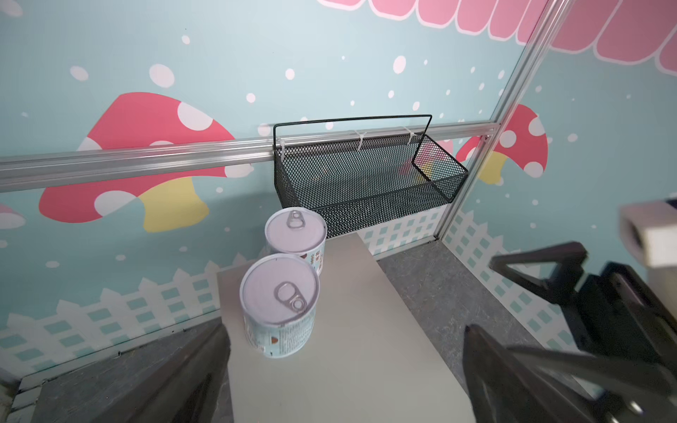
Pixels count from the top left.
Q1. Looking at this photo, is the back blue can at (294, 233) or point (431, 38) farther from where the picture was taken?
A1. point (431, 38)

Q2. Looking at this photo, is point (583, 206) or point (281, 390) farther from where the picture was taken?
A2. point (583, 206)

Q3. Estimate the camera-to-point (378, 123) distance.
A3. roughly 0.541 m

